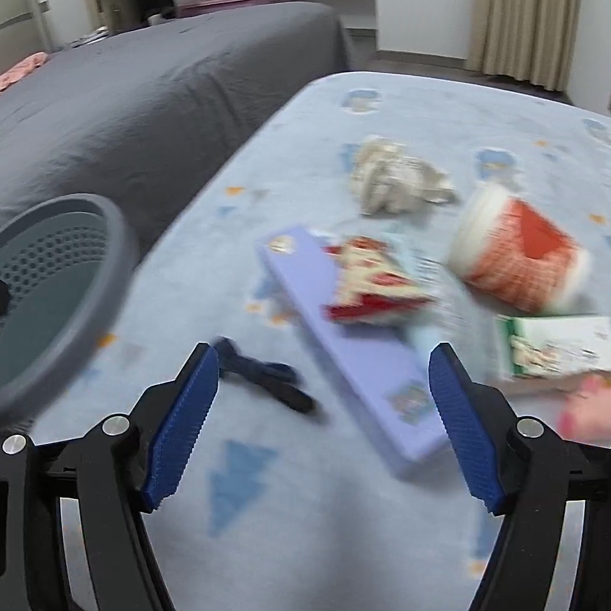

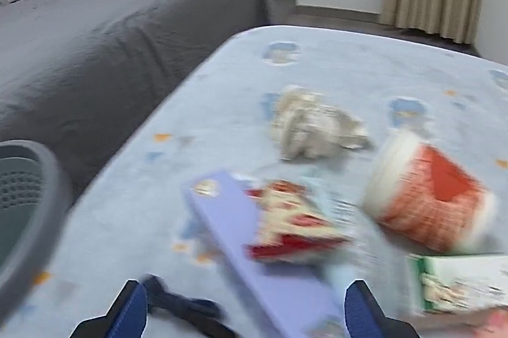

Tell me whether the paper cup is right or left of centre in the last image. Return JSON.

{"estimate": "right"}

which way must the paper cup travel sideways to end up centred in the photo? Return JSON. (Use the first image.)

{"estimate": "left"}

